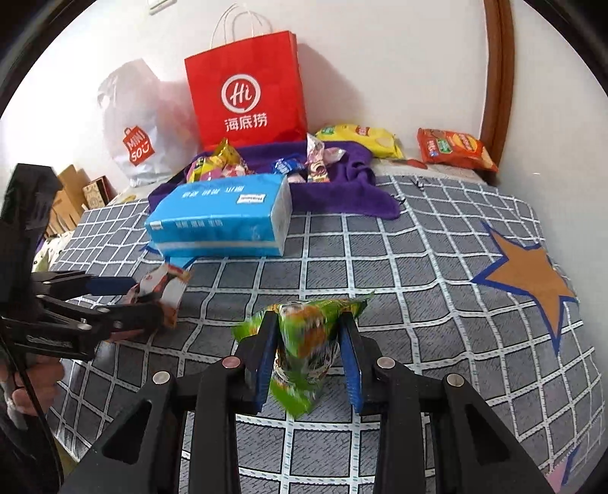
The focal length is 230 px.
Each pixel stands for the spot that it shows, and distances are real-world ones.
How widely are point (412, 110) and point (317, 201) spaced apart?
39.4cm

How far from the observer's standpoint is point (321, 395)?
13.4cm

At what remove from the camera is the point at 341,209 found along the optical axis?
0.928ft

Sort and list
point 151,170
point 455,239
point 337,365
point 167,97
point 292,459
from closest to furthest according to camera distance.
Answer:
point 292,459 < point 337,365 < point 455,239 < point 167,97 < point 151,170

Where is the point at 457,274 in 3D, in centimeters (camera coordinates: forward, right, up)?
(19.5, 14.4, -1.5)

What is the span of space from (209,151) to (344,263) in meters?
0.42

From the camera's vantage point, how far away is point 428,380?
0.226 feet

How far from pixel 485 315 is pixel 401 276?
3.49 inches

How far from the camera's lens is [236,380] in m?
0.07

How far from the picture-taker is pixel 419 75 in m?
0.36

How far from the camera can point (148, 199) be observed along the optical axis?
0.30 metres

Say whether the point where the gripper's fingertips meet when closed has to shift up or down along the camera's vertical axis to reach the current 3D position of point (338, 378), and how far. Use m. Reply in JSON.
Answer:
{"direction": "down", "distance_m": 0.043}

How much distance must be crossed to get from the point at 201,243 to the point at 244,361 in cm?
18.5

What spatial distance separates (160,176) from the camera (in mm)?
467

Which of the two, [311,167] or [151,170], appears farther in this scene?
[151,170]

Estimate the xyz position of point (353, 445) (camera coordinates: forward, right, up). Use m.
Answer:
(0.110, 0.027, -0.115)

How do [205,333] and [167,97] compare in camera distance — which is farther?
[167,97]

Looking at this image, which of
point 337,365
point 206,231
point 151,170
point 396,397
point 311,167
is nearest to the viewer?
point 396,397

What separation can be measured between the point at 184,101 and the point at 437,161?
616 mm

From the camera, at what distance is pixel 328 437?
115mm

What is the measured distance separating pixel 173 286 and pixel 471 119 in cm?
68.4

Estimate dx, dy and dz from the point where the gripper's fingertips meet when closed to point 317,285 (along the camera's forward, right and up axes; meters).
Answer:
(0.077, 0.006, 0.013)

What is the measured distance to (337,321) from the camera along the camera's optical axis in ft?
0.37

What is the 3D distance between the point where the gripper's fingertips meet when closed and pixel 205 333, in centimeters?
9.8

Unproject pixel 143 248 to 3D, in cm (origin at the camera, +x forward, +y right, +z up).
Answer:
(26.8, -23.2, 1.4)

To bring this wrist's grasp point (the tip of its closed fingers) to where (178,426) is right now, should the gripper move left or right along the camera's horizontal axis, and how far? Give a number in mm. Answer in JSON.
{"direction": "left", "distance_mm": 43}

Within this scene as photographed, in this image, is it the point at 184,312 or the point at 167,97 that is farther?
the point at 167,97
